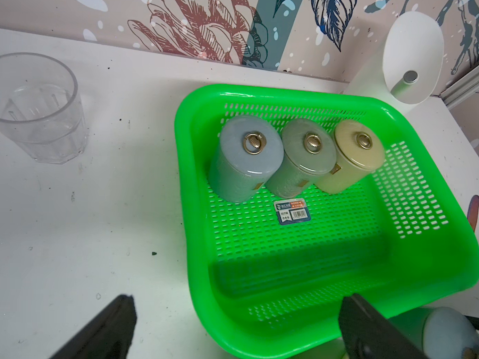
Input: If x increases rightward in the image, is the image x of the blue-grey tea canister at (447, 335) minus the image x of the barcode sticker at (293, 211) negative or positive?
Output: Positive
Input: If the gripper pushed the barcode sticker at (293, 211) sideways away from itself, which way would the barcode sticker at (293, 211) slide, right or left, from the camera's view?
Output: Right
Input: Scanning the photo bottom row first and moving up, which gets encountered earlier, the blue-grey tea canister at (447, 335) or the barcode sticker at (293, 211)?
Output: The blue-grey tea canister
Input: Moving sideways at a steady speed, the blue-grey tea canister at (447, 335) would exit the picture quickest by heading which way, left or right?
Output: Right
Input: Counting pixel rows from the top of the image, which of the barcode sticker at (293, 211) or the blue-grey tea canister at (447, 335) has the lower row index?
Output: The barcode sticker
